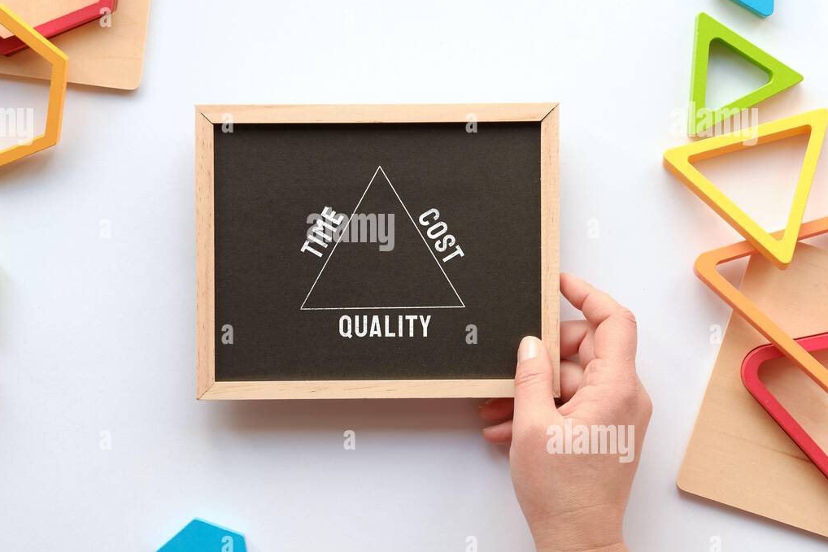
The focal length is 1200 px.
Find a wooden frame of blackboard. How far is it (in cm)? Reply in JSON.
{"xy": [368, 116], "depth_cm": 67.0}
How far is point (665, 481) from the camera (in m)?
0.70
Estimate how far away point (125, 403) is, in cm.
70.0
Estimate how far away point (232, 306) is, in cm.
67.1
